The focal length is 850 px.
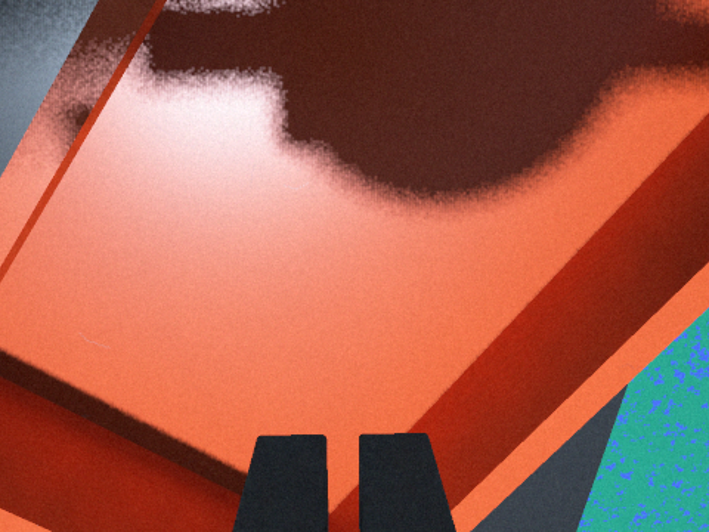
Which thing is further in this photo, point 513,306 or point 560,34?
point 513,306

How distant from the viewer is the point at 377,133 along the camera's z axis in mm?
172

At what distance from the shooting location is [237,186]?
17.7 centimetres

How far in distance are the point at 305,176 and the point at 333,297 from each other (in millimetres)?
30

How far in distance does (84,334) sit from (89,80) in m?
0.080

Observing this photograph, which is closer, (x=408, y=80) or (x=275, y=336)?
(x=408, y=80)

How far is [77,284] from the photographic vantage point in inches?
7.37

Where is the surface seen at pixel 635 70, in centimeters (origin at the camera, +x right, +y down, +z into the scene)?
(5.5, -3.8, 16.7)

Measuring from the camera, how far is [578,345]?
167mm

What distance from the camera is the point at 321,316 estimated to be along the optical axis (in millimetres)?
193

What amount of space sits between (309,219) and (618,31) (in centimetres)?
7.2

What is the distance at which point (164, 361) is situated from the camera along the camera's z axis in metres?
0.198

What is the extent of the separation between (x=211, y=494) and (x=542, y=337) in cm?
9.2

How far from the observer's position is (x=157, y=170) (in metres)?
0.175

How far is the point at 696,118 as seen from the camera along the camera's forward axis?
0.563 feet

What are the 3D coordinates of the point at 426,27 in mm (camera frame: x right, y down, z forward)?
(14, -45, 162)
